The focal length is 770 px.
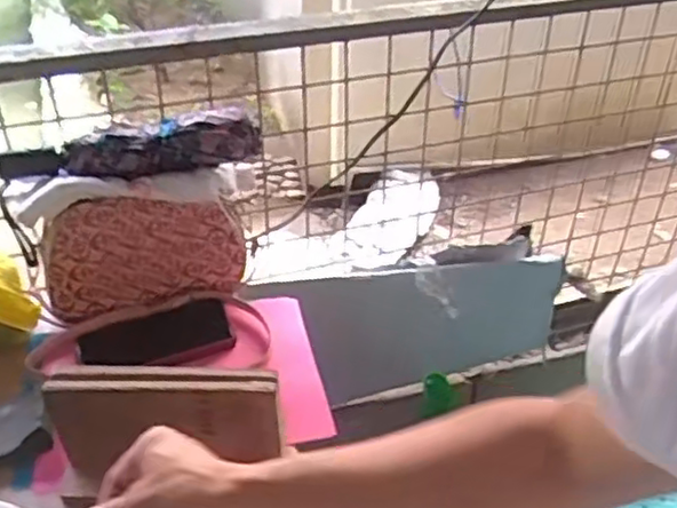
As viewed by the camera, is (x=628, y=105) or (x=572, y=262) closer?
(x=628, y=105)

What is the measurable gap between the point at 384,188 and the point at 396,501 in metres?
0.680

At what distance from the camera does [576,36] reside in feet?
3.497

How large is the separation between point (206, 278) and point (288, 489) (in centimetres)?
47.7

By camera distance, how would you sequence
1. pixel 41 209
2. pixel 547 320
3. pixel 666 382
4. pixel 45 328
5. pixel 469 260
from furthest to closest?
pixel 547 320
pixel 469 260
pixel 45 328
pixel 41 209
pixel 666 382

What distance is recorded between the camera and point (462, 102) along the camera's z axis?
1.043 m

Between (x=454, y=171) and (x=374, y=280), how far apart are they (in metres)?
0.200

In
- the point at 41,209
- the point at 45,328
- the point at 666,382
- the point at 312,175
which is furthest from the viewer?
the point at 312,175

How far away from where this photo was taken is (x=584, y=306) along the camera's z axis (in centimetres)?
141.9

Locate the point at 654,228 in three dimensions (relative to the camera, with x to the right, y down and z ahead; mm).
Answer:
(580, -47, 1397)

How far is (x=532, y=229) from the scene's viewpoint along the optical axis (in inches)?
50.10

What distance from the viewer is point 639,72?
1.151 metres

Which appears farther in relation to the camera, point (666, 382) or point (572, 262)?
point (572, 262)

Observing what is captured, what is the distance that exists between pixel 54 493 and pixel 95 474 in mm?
42

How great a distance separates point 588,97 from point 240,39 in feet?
1.838

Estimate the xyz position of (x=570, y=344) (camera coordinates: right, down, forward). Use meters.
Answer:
(0.433, 0.170, 1.428)

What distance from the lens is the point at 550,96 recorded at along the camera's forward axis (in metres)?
1.106

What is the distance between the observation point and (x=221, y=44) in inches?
33.65

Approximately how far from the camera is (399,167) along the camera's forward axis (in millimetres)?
1072

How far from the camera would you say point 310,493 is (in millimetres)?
477

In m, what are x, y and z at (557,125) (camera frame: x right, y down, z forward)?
(0.327, -0.192, 1.140)

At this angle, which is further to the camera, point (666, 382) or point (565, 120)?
point (565, 120)

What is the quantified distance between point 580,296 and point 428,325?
14.84 inches
